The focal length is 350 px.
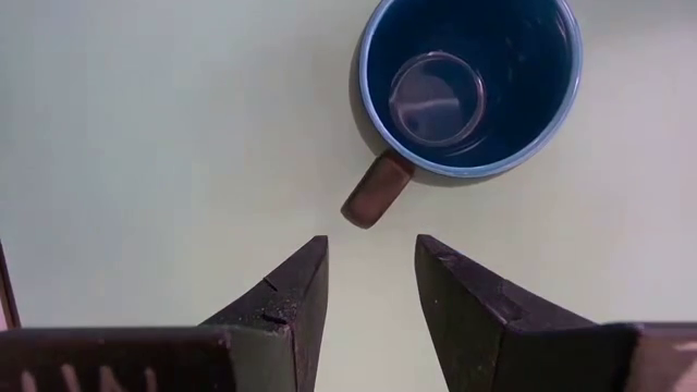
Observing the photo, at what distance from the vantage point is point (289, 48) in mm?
250

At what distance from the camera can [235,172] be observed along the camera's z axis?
267 mm

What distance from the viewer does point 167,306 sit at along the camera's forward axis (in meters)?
0.289

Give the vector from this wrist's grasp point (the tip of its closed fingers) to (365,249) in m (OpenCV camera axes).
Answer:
(0.002, 0.020, 0.151)

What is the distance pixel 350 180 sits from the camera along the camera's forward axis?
25.5 cm

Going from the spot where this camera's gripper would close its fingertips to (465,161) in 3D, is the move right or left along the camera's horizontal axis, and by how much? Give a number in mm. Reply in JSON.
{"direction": "right", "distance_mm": 41}

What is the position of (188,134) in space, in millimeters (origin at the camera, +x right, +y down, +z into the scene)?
(-120, -47, 268)

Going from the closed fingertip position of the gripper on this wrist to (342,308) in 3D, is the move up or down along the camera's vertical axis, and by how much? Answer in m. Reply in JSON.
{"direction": "down", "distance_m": 0.066}

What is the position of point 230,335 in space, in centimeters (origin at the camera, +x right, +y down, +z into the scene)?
(-1.1, 1.4, 3.4)

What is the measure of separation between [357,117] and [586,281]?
0.634 ft

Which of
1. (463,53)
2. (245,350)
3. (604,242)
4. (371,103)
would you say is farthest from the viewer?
(604,242)

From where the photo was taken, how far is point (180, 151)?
0.889 feet

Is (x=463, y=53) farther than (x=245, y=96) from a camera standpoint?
No

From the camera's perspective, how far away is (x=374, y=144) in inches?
9.83

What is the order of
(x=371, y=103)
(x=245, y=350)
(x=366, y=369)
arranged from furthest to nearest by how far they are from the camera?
1. (x=366, y=369)
2. (x=371, y=103)
3. (x=245, y=350)

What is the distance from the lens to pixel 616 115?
226 mm

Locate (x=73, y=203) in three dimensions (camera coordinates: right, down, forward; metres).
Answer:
(-0.226, 0.005, 0.290)

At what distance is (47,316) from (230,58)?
0.903 ft

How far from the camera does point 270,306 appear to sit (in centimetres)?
6.4

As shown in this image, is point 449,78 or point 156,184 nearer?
point 449,78

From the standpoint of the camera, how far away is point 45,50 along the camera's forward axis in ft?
0.907

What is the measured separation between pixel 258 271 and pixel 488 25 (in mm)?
223

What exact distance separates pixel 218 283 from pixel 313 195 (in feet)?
0.347

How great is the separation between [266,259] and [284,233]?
1.03 inches

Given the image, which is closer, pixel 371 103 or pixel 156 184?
pixel 371 103

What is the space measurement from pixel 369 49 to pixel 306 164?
13.4 centimetres

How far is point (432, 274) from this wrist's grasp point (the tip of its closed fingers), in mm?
21
